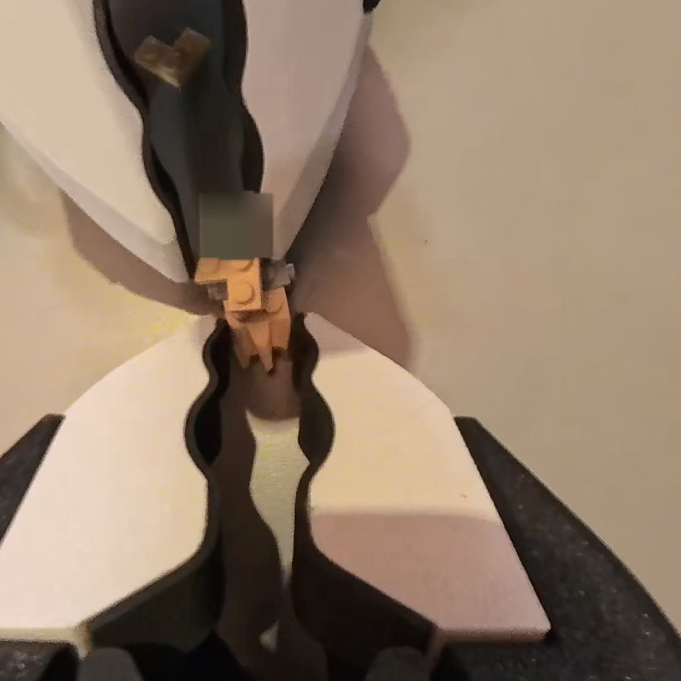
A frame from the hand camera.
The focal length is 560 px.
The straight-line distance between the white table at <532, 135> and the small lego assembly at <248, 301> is 9.4 cm.
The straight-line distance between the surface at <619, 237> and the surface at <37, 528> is 15.4 cm.
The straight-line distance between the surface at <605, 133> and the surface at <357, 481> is 13.4 cm.
